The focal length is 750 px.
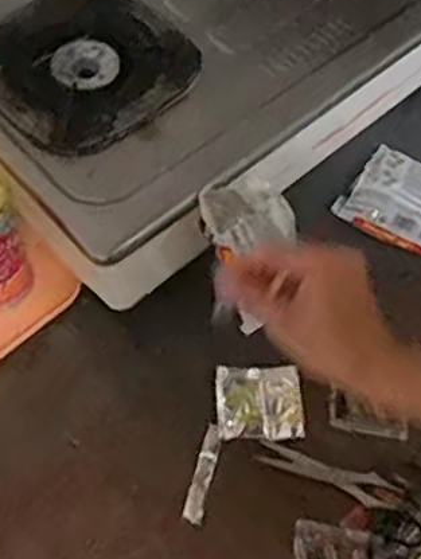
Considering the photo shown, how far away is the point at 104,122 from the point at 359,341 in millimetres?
372

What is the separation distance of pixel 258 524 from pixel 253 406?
0.340 ft

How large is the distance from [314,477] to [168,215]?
10.63 inches

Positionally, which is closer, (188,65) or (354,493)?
(354,493)

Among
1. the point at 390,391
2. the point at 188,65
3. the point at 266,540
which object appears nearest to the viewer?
the point at 390,391

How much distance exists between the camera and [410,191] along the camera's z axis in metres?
0.835

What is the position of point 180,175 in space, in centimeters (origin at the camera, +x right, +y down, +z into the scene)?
(-2.9, -10.3, 73.8)

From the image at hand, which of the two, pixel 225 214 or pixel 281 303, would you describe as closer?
pixel 281 303

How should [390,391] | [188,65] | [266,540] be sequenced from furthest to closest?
[188,65] → [266,540] → [390,391]

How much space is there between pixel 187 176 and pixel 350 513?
33.9 centimetres

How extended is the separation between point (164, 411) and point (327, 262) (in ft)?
0.893

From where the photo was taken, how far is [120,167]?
2.388 feet

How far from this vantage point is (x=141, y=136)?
29.50 inches

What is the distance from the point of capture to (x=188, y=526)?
2.218ft

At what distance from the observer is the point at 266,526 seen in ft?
2.253

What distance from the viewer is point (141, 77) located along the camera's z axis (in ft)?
2.550

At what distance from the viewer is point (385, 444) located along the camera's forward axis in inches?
28.43

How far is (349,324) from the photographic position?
0.513 meters

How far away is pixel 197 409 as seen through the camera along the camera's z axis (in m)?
0.733

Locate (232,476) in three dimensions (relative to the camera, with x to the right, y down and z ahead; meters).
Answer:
(0.019, 0.172, 0.700)

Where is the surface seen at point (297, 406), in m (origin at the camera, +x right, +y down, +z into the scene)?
(0.082, 0.118, 0.737)

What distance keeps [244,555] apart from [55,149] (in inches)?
15.90

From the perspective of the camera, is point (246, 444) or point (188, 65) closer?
point (246, 444)
